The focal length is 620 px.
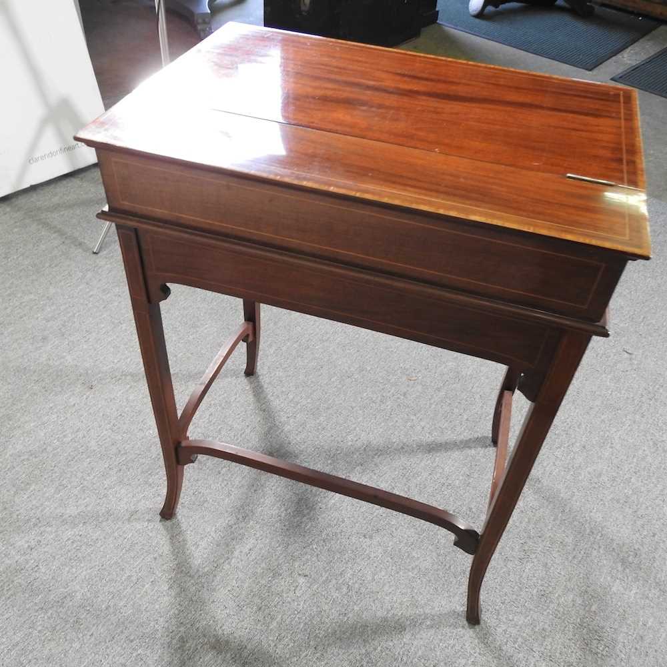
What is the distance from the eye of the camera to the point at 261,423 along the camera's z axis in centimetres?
146

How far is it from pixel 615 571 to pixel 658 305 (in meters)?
0.95

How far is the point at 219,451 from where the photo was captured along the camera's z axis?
111 cm

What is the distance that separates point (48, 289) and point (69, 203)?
1.52ft

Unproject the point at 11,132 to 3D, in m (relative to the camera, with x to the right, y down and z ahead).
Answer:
(-1.05, -0.65, 2.00)

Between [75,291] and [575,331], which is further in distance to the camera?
[75,291]

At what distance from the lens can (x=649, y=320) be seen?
1819 millimetres

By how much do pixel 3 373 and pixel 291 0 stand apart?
88.3 inches

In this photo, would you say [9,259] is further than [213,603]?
Yes

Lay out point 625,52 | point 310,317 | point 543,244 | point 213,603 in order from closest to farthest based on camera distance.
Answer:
point 543,244
point 213,603
point 310,317
point 625,52

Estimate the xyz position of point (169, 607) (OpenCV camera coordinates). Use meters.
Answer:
(-0.30, 0.51, 1.14)

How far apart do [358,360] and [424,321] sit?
88 centimetres

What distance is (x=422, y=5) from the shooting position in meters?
3.45

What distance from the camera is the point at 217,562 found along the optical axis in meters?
1.21

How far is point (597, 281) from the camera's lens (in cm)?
65

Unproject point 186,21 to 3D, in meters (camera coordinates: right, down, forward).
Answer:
(-0.83, -1.75, 3.46)

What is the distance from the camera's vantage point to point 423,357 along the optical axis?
65.4 inches

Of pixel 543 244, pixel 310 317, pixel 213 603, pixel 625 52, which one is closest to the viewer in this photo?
pixel 543 244

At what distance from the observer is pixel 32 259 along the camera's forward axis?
6.20 ft

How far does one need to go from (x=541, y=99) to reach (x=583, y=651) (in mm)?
953

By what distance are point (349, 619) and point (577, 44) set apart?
3474 mm

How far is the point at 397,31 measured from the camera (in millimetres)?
3291

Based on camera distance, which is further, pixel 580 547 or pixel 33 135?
pixel 33 135
